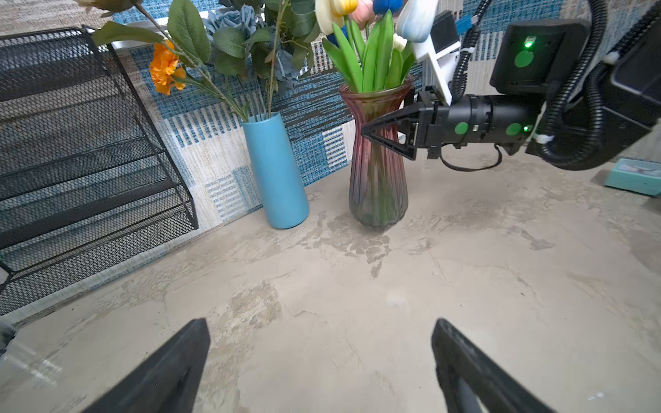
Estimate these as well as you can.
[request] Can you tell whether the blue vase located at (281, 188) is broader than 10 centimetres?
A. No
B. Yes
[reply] A
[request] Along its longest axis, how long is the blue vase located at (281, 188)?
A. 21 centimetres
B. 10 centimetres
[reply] A
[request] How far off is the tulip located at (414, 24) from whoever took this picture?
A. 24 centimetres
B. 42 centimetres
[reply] A
